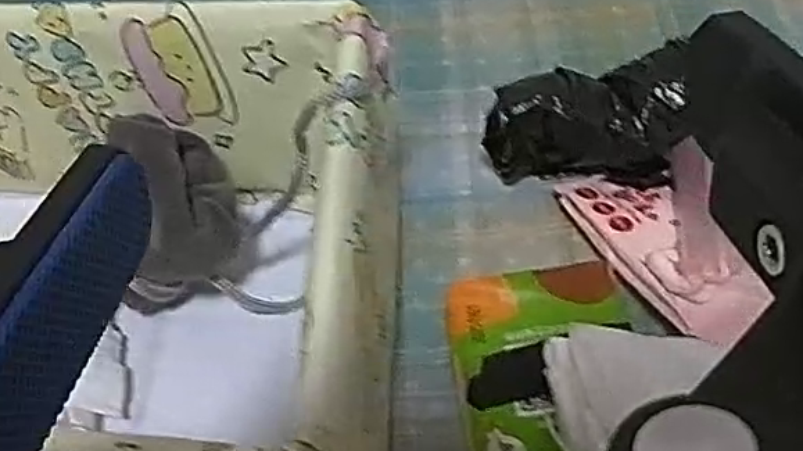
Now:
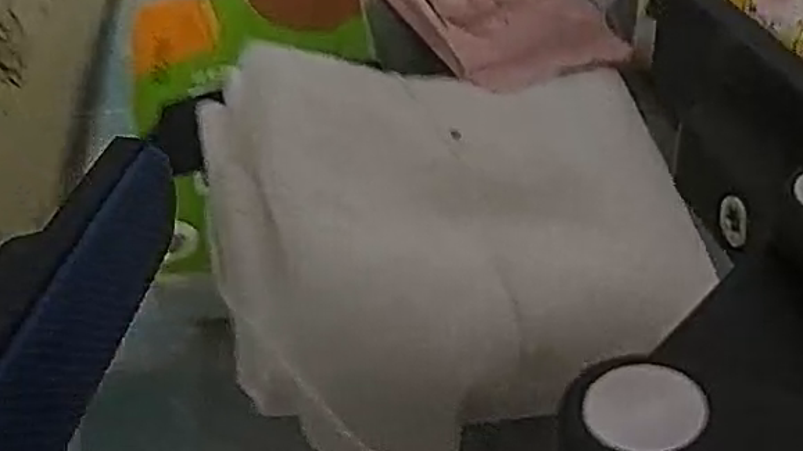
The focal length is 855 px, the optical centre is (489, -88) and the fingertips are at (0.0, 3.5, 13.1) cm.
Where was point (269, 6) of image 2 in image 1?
[553, 285]
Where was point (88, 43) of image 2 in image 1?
[394, 301]
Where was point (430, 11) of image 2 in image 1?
[661, 288]
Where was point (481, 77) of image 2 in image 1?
[704, 335]
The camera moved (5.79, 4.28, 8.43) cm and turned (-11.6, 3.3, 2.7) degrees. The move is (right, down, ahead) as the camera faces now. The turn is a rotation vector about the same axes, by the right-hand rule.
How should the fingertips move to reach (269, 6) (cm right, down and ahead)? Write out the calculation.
Match in image 1: (553, 285)
Lens distortion: significant, but it mostly cancels in the depth
Without the rotation = (553, 285) rotated by (11.6, -3.3, -2.7) degrees = (513, 90)
Disparity in x = 513 - 269 = 244 px
Pixels from centre = 513 - 489 = 24 px
Depth = (focal length * move right - pixels from centre * move ahead) / disparity = (855 * 5.79 - 24 * 8.43) / 244 = (4950.45 - 202.32) / 244 = 4748.13 / 244 = 19.5 cm
Right of the camera = (x - centre x) * depth / focal length = (269 - 489) * 19.5 / 855 = -5.0 cm
Down from the camera = (y - centre y) * depth / focal length = (6 - (-88)) * 19.5 / 855 = 2.1 cm
From the fingertips = (right, down, depth) - fingertips = (-5.0, 2.1, 19.5) - (0.0, 3.5, 13.1) = (-5.0, -1.4, 6.4) cm
Between the fingers? no
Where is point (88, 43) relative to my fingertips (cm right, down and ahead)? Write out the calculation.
Match in image 1: (394, 301)
Lens distortion: too large to triangulate
Depth by eye ~ 19.5 cm
Right of the camera ~ -10.0 cm
Down from the camera ~ 3.3 cm
From the fingertips = (right, down, depth) - fingertips = (-10.0, 3.3, 19.5) - (0.0, 3.5, 13.1) = (-10.0, -0.2, 6.4) cm
Between the fingers? no
